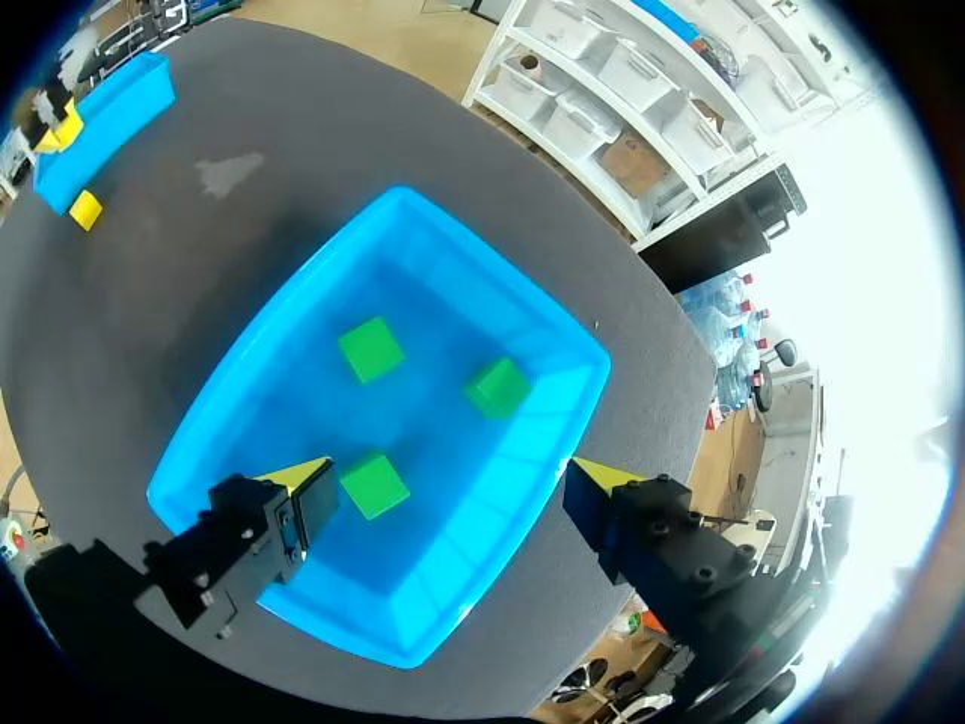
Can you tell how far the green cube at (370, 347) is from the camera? Estimated at 17.4 centimetres.
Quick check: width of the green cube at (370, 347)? 2.9 centimetres or so.
